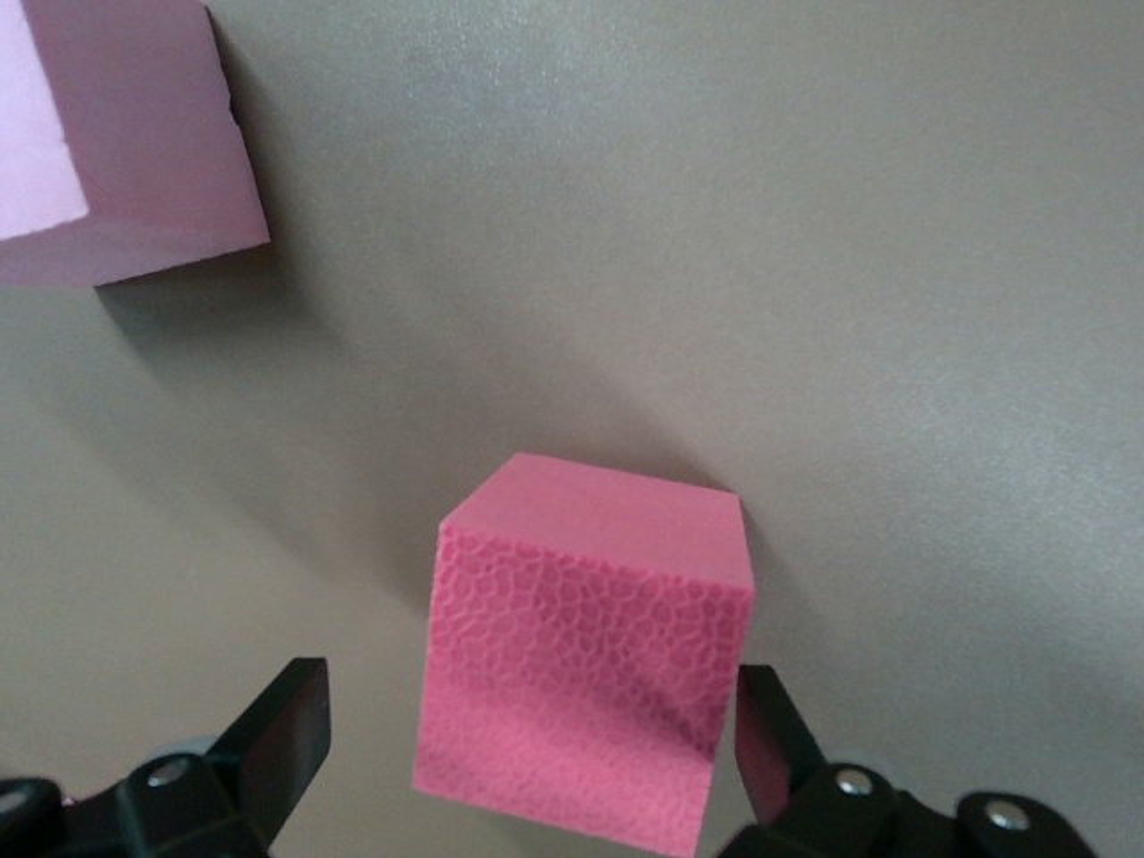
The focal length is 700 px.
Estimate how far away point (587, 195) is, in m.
0.170
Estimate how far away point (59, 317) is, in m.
0.200
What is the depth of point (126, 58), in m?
0.144
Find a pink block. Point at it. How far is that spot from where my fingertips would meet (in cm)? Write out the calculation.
Where the fingertips would meet: at (534, 698), depth ~ 16.4 cm
Pink block: at (594, 588), depth ~ 12.6 cm
Forward = object depth - fingertip depth = 12.6 - 16.4 = -3.8 cm
Right of the fingertips ~ 1.3 cm
Down from the fingertips ~ -3.5 cm
Straight-line distance = sqrt(forward**2 + right**2 + down**2) = sqrt((-3.8)**2 + 1.3**2 + (-3.5)**2) = 5.3 cm
